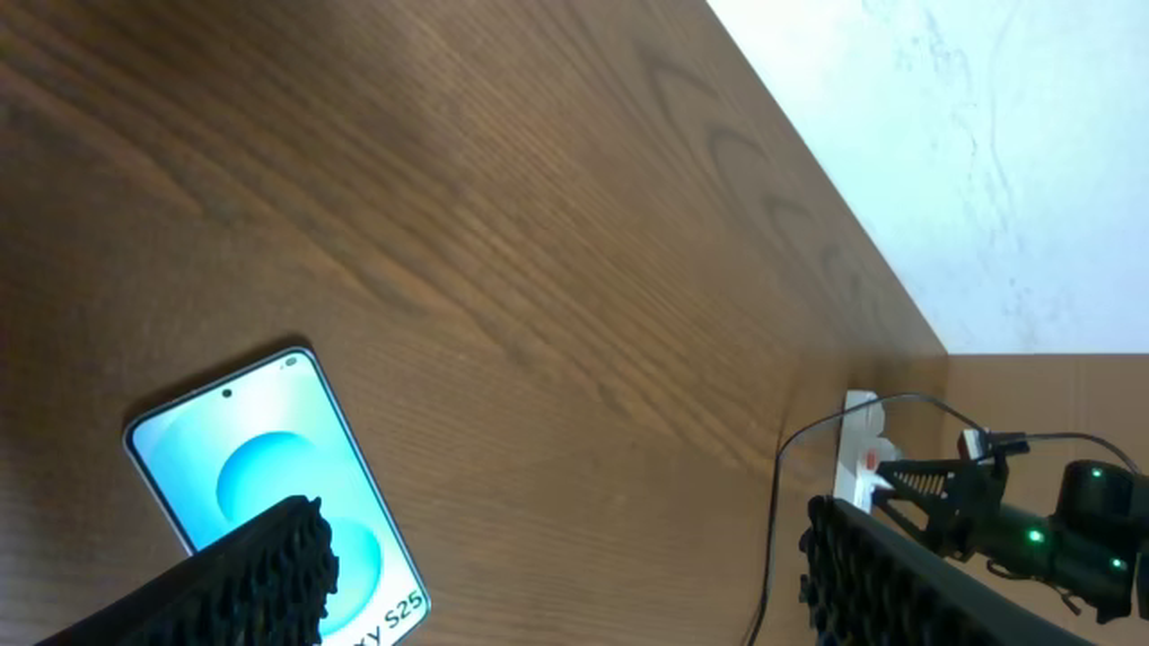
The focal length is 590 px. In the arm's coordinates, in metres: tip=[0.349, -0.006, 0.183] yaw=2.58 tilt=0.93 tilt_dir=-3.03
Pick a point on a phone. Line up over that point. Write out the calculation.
Phone: pixel (245, 445)
Spot straight below the gripper: (228, 433)
Offset right in the picture ≈ 0.005 m
Offset up in the picture ≈ -0.005 m
Picture right, in the arm's axes = (cos(yaw), sin(yaw)) = (cos(2.58), sin(2.58)) = (-0.846, 0.533)
Picture up, in the arm's axes = (-sin(yaw), cos(yaw)) = (-0.533, -0.846)
Move = offset right × picture right + offset up × picture up = 0.005 × (-0.846, 0.533) + (-0.005) × (-0.533, -0.846) = (-0.002, 0.007) m
Target = tip + move = (0.349, -0.006) + (-0.002, 0.007) = (0.347, 0.001) m
Length of the move = √((-0.002)² + 0.007²) = 0.007 m
Already lined up (within 0.02 m)? 0.007 < 0.02, so yes
